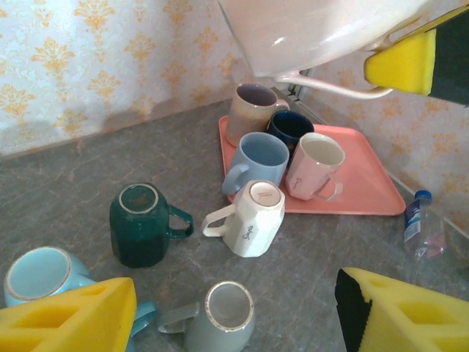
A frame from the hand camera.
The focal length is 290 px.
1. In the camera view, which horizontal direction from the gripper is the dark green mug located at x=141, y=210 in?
left
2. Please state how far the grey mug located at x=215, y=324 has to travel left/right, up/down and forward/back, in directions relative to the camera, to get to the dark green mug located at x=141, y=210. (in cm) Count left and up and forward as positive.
[9.3, 10.7, 6.0]
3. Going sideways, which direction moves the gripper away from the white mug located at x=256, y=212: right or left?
left
